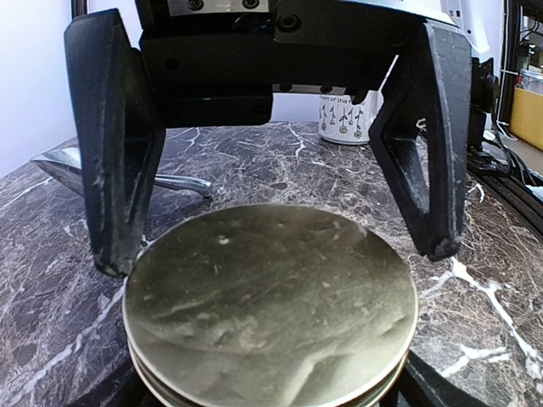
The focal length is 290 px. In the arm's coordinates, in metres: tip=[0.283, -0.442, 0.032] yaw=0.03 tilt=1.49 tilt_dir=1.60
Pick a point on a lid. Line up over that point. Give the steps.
Lid: at (263, 305)
Where the gripper would land: (271, 359)
Gap right in the picture ≈ -0.001 m
Gap up in the picture ≈ -0.007 m (measured in the arm's xy plane; from this camera angle, the point appears above the landing spot)
Picture right, in the arm's axes = (cos(yaw), sin(yaw)) = (cos(0.03), sin(0.03)) = (1.000, 0.030)
Picture up, in the arm's axes = (-sin(yaw), cos(yaw)) = (-0.030, 1.000)
Move = gap right × picture right + gap up × picture up = -0.001 × (1.000, 0.030) + (-0.007) × (-0.030, 1.000) = (-0.001, -0.007) m
Target = tip + move = (0.283, -0.442) + (-0.001, -0.007) = (0.282, -0.449) m
Length of the move = √((-0.001)² + (-0.007)²) = 0.007 m
Lined up to begin with (within 0.02 m)? 0.007 < 0.02, so yes
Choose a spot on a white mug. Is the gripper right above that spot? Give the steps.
White mug: at (344, 122)
Where the gripper would land: (271, 359)
Gap right in the picture ≈ 0.107 m
Gap up in the picture ≈ 0.331 m
Picture right, in the arm's axes = (cos(yaw), sin(yaw)) = (cos(0.03), sin(0.03)) = (1.000, 0.030)
Picture up, in the arm's axes = (-sin(yaw), cos(yaw)) = (-0.030, 1.000)
Move = gap right × picture right + gap up × picture up = 0.107 × (1.000, 0.030) + 0.331 × (-0.030, 1.000) = (0.097, 0.334) m
Target = tip + move = (0.283, -0.442) + (0.097, 0.334) = (0.380, -0.108) m
Length of the move = √(0.097² + 0.334²) = 0.348 m
Lined up (within 0.02 m)? 0.348 ≥ 0.02, so no
